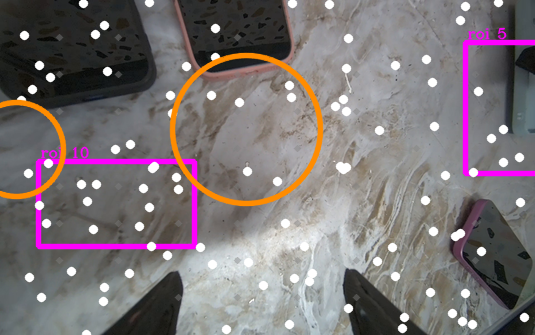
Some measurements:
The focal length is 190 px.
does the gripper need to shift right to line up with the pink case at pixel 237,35 no
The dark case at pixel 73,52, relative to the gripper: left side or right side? left
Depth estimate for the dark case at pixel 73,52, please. roughly 10.4 cm
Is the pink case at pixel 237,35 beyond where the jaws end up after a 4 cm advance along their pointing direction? yes
